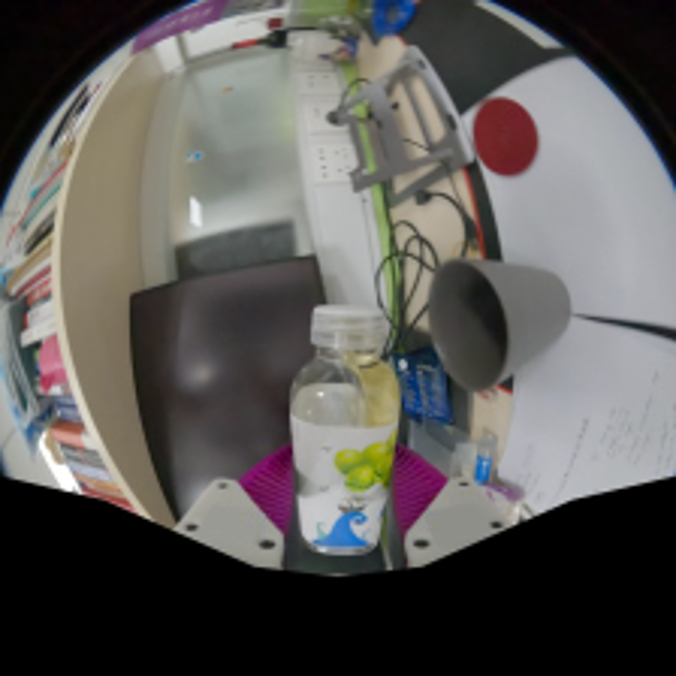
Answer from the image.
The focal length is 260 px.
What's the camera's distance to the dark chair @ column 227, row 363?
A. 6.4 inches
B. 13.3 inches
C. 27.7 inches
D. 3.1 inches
B.
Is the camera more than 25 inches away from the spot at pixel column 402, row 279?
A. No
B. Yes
A.
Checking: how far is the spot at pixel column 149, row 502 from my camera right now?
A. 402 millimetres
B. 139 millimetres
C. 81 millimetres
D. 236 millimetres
D.
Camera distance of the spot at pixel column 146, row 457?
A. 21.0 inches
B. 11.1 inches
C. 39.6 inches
B.
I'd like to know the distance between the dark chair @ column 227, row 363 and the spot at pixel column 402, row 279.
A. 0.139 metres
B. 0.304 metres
B.
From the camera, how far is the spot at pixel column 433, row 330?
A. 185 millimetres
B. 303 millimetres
A.
